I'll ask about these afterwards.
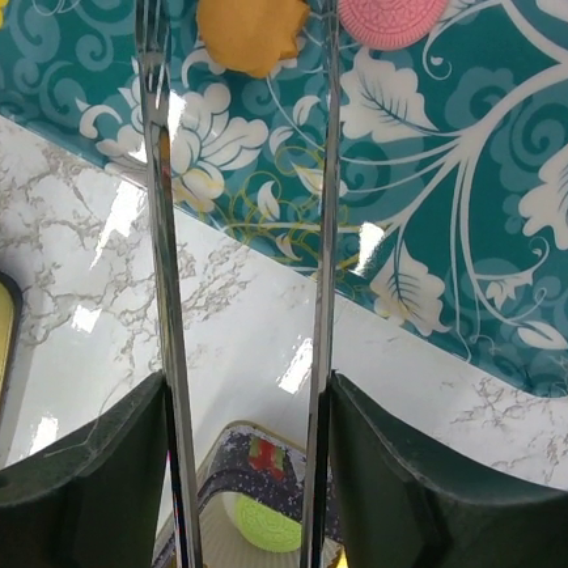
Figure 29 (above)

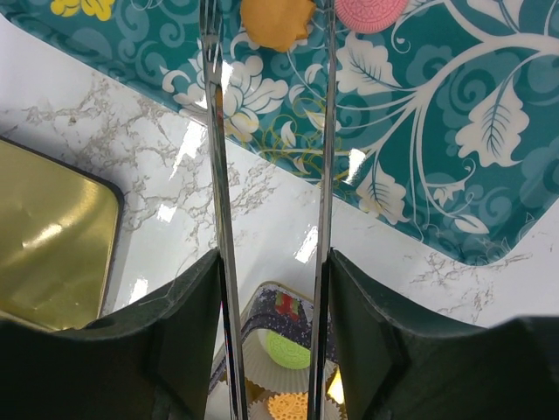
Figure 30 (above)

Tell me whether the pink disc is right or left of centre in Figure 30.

right

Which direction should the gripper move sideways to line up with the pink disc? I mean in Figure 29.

right

